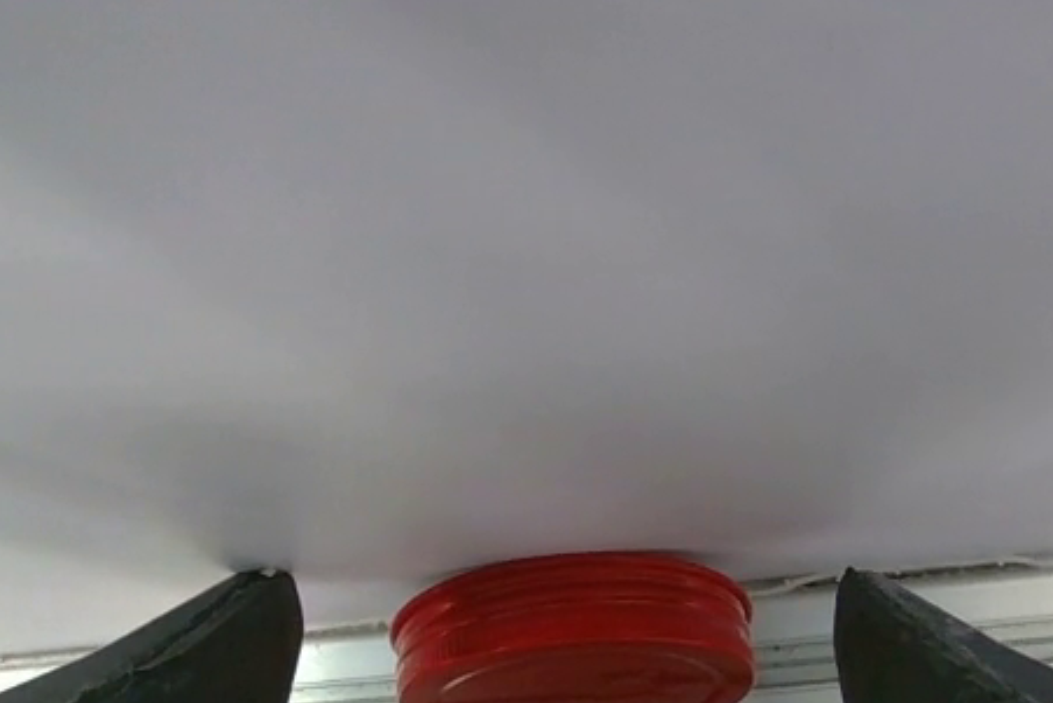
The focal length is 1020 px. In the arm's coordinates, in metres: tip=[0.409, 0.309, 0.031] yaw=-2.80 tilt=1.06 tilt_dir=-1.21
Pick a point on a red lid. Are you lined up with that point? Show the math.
Red lid: at (573, 648)
Going straight down, the gripper lands at: (559, 596)
Gap right in the image ≈ 0.003 m
Gap up in the image ≈ -0.007 m
Image right, in the arm's axes = (cos(yaw), sin(yaw)) = (cos(-2.80), sin(-2.80)) = (-0.942, -0.335)
Image up, in the arm's axes = (-sin(yaw), cos(yaw)) = (0.335, -0.942)
Move = gap right · image right + gap up · image up = 0.003 · (-0.942, -0.335) + (-0.007) · (0.335, -0.942) = (-0.005, 0.006) m
New position = tip + move = (0.409, 0.309) + (-0.005, 0.006) = (0.404, 0.315) m
Distance to move = √((-0.005)² + 0.006²) = 0.008 m
Lined up (within 0.02 m)? 0.008 < 0.02, so yes
